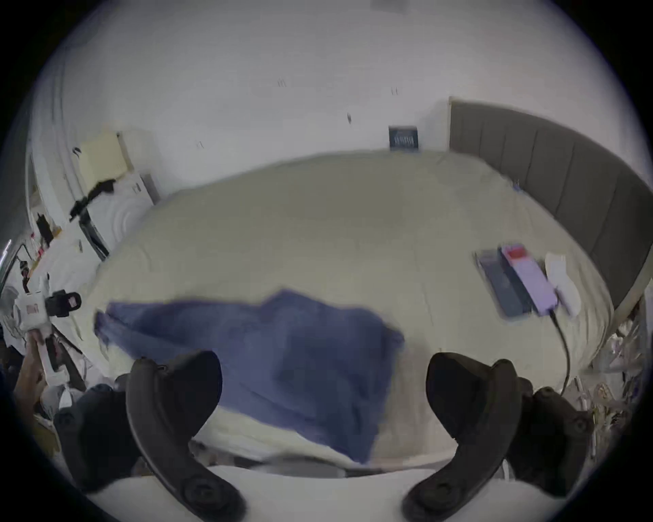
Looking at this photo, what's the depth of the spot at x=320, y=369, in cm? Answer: 21.4cm.
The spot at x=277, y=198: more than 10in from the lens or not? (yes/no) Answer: Yes.
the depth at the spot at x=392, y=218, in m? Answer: 0.401m.
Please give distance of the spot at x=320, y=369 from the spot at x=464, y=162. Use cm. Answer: 87.2cm.
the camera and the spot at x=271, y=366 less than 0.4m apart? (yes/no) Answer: Yes.
